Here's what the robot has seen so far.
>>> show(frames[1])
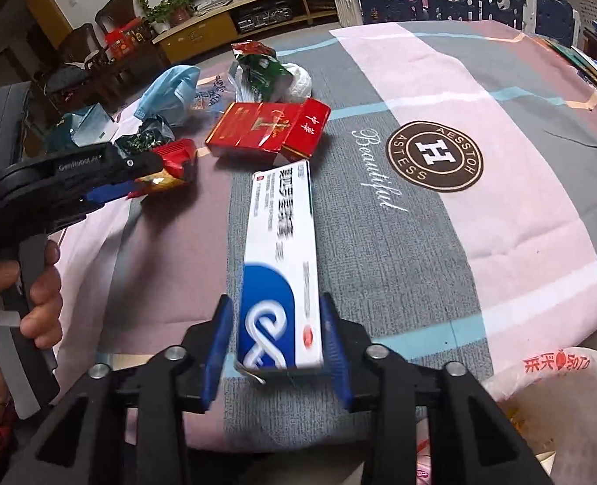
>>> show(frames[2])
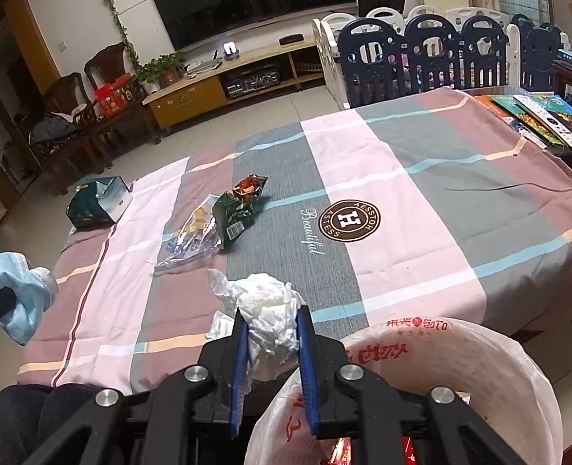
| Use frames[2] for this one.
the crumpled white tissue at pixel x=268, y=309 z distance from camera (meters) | 0.111 |
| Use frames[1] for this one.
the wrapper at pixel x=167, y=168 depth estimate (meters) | 0.199 |
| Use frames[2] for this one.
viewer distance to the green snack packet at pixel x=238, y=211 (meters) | 0.423 |
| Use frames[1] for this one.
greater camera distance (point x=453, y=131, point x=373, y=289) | point x=453, y=131 |
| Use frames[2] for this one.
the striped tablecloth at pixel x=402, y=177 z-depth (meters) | 0.425 |
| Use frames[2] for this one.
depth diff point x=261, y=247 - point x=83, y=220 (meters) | -0.173 |
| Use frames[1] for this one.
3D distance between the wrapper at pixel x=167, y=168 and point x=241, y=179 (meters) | 0.063 |
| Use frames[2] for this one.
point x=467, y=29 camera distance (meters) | 1.163 |
